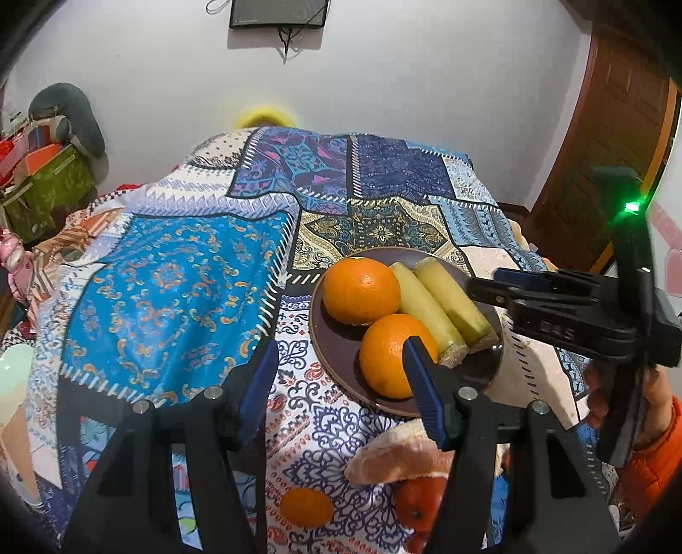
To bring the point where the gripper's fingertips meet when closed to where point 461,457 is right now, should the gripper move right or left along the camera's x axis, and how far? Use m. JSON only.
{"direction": "right", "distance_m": 0.030}

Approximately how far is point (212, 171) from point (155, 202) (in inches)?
4.27

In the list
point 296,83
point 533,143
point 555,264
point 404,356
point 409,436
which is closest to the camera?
point 404,356

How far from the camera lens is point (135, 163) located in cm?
94.2

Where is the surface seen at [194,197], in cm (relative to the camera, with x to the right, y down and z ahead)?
(-21.9, -11.4, 33.4)

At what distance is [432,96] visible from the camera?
3.558 feet

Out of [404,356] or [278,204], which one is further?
[278,204]

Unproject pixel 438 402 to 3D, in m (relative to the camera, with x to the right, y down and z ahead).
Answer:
(0.031, 0.041, 0.073)

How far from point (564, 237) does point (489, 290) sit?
2.063m

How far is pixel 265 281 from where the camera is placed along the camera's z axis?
0.814 feet

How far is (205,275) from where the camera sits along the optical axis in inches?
8.95

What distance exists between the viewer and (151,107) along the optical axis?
2.569 ft

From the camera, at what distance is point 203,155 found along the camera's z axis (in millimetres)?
371

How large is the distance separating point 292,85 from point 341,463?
4.207 ft

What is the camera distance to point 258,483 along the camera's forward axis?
5.28 inches

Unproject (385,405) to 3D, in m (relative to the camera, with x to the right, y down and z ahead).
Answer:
(0.032, 0.096, 0.175)

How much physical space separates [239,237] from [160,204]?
0.156 m

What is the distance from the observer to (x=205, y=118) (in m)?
0.933

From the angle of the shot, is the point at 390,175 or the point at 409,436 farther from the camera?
the point at 390,175

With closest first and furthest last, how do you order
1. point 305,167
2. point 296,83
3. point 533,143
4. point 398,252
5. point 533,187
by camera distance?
point 398,252
point 305,167
point 296,83
point 533,143
point 533,187

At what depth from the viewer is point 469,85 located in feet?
3.430

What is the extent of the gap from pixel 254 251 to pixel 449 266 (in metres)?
0.228

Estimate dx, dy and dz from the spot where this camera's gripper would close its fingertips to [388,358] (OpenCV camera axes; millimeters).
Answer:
(32, 23, 44)

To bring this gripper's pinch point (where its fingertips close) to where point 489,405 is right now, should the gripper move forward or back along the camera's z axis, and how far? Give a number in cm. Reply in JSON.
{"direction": "back", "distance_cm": 6.5}

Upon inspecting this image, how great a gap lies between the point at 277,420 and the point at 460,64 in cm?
159.9

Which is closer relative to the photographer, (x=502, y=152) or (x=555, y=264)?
(x=502, y=152)

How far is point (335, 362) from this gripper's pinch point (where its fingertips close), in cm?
7.8
